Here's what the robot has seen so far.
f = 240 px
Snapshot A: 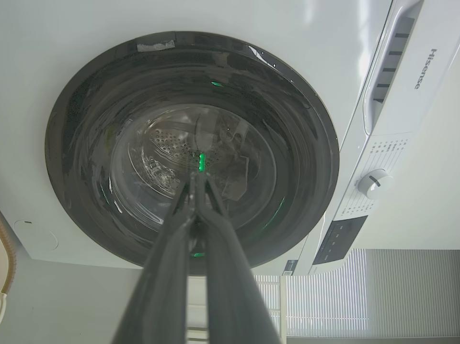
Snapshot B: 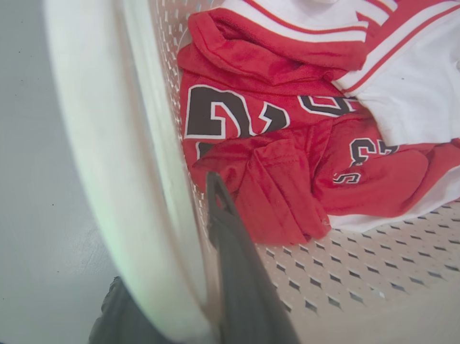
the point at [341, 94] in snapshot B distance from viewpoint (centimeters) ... 20
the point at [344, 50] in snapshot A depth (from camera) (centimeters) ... 33
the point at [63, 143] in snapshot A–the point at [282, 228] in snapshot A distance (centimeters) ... 42
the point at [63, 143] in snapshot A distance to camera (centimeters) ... 35
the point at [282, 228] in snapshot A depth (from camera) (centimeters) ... 47
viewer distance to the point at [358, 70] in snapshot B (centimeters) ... 19
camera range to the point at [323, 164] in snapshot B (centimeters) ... 20
